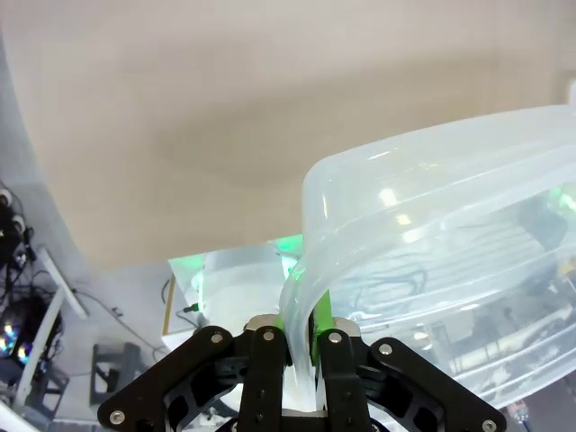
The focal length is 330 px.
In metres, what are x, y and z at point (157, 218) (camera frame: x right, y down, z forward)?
(-0.133, -0.005, 0.334)

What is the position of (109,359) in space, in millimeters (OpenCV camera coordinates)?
(-978, 779, 1573)

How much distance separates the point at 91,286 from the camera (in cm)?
129.3

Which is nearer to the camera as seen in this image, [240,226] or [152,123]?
[152,123]

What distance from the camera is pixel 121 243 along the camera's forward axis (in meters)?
0.338

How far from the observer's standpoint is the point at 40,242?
1.108 m

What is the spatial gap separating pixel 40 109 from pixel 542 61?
653 mm

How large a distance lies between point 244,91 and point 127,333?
5.207 ft

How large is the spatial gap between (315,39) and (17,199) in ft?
4.241

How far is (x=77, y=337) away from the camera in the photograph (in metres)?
1.434

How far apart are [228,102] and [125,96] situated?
0.096 m

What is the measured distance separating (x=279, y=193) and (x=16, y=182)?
1.183 m

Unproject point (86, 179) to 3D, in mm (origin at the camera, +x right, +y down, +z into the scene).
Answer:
(-195, -44, 287)

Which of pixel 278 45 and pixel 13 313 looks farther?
pixel 13 313

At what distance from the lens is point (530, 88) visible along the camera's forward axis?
0.360m

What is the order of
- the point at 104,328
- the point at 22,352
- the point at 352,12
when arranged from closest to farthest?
the point at 352,12, the point at 22,352, the point at 104,328

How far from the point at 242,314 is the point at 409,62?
14.77 inches

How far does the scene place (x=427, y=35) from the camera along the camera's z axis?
28.9 centimetres

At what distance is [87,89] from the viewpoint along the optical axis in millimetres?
242

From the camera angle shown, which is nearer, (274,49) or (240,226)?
(274,49)

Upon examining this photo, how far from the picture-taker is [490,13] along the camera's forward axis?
11.12 inches

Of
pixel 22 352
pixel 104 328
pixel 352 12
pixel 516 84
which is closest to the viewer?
pixel 352 12

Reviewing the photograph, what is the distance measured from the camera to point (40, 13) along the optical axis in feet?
0.616
